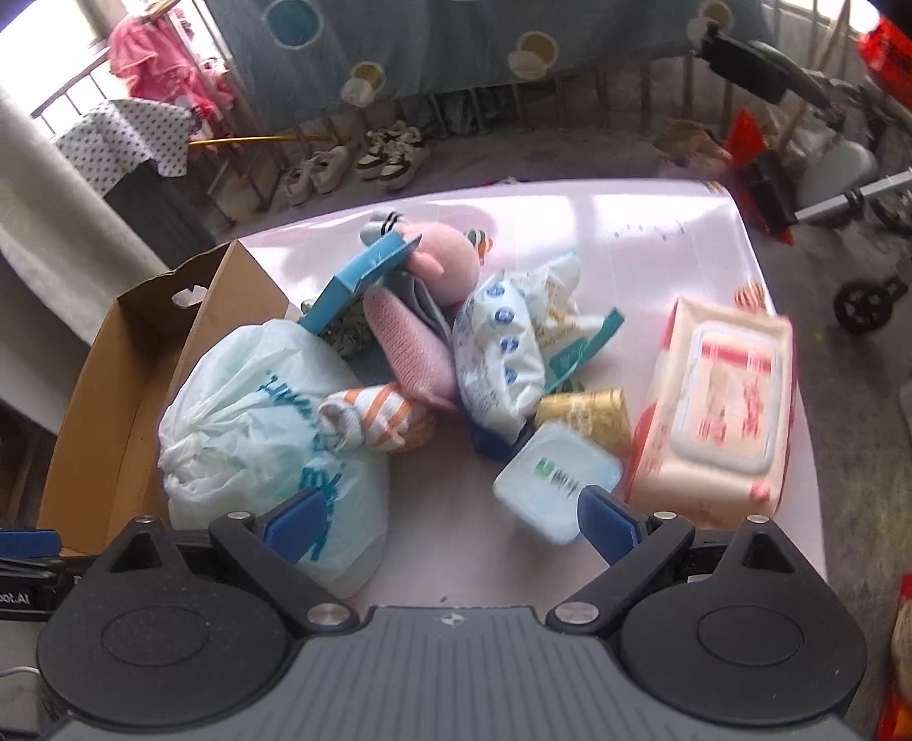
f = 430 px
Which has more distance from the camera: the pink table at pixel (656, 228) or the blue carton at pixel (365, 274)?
The pink table
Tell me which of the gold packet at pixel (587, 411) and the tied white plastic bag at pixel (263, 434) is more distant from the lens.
The gold packet
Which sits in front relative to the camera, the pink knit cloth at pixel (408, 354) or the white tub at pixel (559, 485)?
The white tub
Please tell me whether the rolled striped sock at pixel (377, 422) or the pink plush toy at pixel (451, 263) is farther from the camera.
The pink plush toy
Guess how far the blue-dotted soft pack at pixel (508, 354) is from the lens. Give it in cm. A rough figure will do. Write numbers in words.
Twenty-eight centimetres
